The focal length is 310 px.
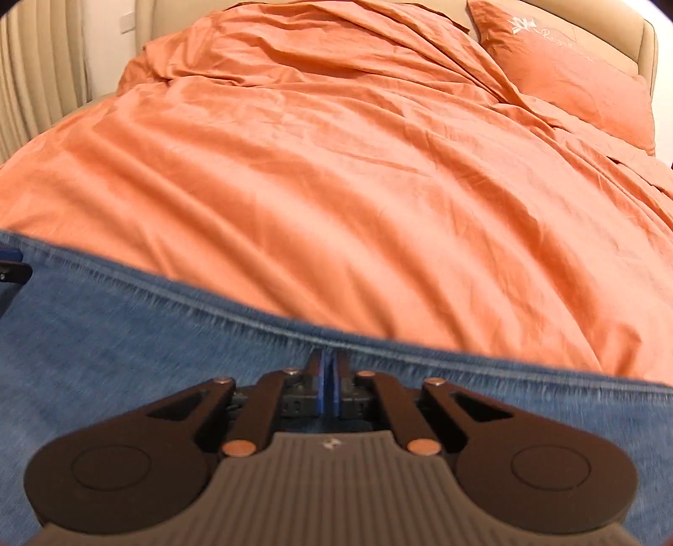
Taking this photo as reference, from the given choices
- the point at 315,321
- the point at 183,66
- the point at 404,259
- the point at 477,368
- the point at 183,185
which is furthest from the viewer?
the point at 183,66

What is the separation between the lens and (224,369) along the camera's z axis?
11.9 cm

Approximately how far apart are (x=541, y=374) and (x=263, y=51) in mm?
671

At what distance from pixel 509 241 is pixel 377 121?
0.224 m

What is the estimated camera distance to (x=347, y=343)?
12.8 centimetres

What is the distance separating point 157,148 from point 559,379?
36.1 centimetres

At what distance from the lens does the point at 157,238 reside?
0.600 feet

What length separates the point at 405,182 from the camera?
0.233 m

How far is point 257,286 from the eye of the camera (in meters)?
0.165

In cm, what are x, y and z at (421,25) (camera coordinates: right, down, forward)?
(17.2, -52.1, 45.5)

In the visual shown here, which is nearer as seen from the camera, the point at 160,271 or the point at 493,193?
the point at 160,271

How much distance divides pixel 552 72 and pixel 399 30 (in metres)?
0.396

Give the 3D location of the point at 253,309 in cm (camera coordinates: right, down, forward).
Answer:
(-3.7, 1.2, 13.5)

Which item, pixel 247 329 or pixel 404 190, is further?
pixel 404 190

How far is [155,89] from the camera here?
483 mm

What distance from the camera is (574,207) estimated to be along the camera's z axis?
23.5 cm

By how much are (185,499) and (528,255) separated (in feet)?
0.731

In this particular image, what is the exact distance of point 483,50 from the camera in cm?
45.4

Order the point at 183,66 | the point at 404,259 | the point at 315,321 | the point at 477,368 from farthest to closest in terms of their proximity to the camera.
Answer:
1. the point at 183,66
2. the point at 404,259
3. the point at 315,321
4. the point at 477,368

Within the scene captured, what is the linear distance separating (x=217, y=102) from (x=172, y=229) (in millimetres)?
301

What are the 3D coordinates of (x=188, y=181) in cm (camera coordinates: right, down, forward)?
(-11.7, -8.1, 22.0)

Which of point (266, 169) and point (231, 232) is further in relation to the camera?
point (266, 169)

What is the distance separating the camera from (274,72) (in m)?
0.481
